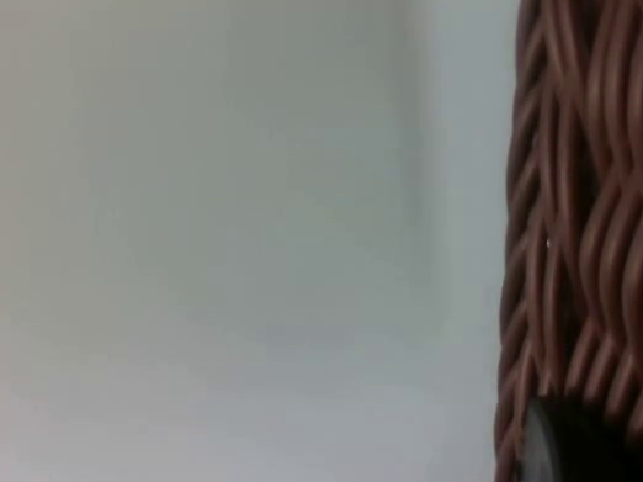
measured distance the surface at <95, 153> to the surface at <72, 329>: 7.0 cm
farthest of the surface at <382, 323> and the surface at <95, 153>: the surface at <382, 323>
direct distance the surface at <249, 342>–the surface at <387, 306>: 6.8 cm
viewer distance to the surface at <271, 49>: 31.4 cm
Euclidean the surface at <271, 49>–the surface at <382, 323>: 13.4 cm
the surface at <387, 306> depth: 35.3 cm
depth to the surface at <249, 342>: 33.0 cm
camera range to the surface at <431, 192>: 35.3 cm
